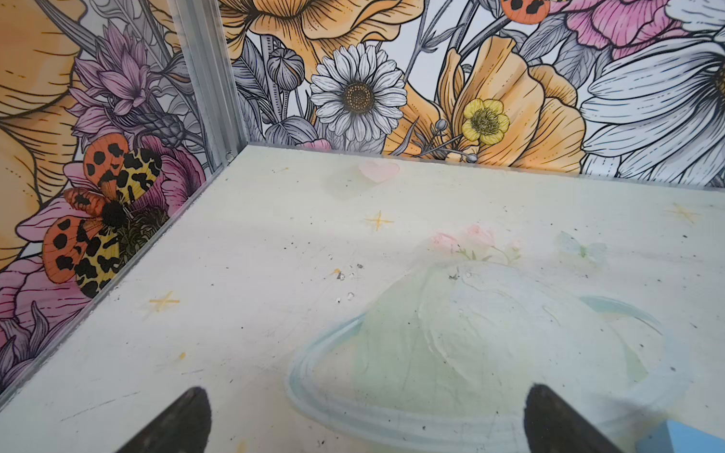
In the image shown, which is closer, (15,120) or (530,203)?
(15,120)

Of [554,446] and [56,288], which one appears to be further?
[56,288]

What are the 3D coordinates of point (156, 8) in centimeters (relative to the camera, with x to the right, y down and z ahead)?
(-22.2, -22.0, 35.2)

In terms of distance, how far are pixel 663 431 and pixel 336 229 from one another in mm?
260

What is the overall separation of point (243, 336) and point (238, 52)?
0.355 meters

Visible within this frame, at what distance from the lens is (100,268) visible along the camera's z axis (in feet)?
1.057

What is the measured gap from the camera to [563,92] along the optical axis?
0.379 metres

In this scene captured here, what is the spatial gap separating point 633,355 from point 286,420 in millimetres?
238

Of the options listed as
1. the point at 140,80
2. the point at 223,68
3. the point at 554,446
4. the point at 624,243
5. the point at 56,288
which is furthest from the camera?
the point at 223,68

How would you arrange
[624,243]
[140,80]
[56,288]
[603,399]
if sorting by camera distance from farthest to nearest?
[140,80]
[624,243]
[56,288]
[603,399]

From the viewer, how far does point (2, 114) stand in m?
0.233

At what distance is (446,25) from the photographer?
1.191ft

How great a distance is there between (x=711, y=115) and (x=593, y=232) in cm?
21.7

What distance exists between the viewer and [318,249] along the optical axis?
0.302 metres

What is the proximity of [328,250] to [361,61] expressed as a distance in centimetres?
24.0

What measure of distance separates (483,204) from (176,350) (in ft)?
1.004

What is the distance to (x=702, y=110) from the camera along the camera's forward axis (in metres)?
0.361

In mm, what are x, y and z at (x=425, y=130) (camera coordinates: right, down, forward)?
(87, -124, 443)

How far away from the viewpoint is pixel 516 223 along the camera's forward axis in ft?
1.077

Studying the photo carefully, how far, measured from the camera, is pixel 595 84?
1.205ft

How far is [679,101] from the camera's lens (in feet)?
1.184

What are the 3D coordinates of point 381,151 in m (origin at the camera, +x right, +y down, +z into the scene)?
(0.028, -0.103, 0.474)
